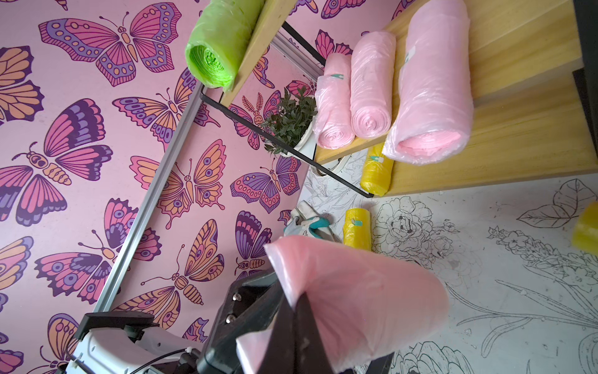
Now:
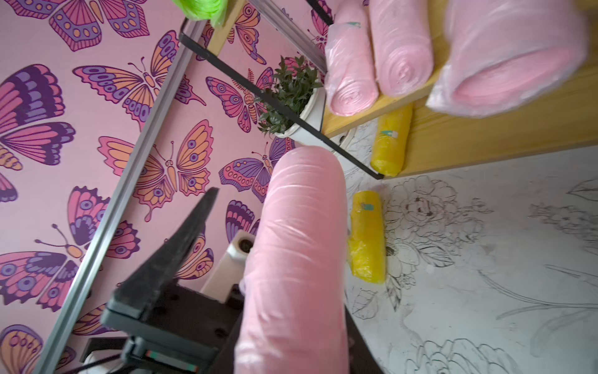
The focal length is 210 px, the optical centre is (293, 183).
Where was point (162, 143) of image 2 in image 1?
[182, 160]
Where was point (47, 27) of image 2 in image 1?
[94, 68]
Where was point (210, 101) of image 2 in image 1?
[224, 123]
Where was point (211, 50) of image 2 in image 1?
[222, 103]
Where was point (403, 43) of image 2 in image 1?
[366, 104]
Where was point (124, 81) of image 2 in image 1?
[153, 108]
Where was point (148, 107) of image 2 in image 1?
[171, 130]
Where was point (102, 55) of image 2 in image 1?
[135, 88]
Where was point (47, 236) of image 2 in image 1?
[87, 240]
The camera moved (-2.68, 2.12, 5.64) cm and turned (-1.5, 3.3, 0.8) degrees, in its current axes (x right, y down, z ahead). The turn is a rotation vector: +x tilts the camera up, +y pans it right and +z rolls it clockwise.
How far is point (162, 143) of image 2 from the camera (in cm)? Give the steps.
In image 1: (182, 160)
Lens distortion: small
Without the rotation = (182, 160) rotated by (1.5, -3.3, -0.8) degrees = (165, 155)
Parallax in y = 155 − 143 = 12 px
Pixels from centre = 155 − 183 = -28 px
Depth = (focal length × move down − pixels from centre × move ahead) ÷ parallax = (210 × 2.12 − (-28) × 5.64) ÷ 12 = (445.2 − (-157.92)) ÷ 12 = 603.12 ÷ 12 = 50.3 cm
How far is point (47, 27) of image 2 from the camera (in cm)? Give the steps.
In image 1: (94, 68)
Lens distortion: small, but non-square pixels can throw off triangulation
Estimated depth ≈ 40.7 cm
